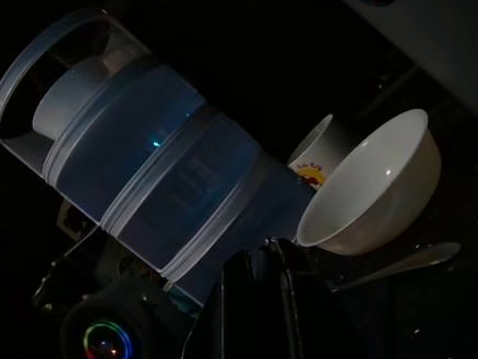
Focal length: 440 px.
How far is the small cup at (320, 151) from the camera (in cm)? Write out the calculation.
Actual size ~ 7.4 cm
Endpoints: (301, 175), (339, 129)
Apparent size = sqrt((339 - 301)**2 + (175 - 129)**2) = 60 px
Depth = focal length * actual size / apparent size = 440 * 7.4 / 60 = 54.3 cm
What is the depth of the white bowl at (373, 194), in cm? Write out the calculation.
Actual size ~ 12.4 cm
Endpoints: (321, 247), (432, 137)
Apparent size = sqrt((432 - 321)**2 + (247 - 137)**2) = 156 px
Depth = focal length * actual size / apparent size = 440 * 12.4 / 156 = 35.0 cm
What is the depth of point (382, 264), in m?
0.358
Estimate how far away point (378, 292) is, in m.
0.334
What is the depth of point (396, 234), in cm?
35.3
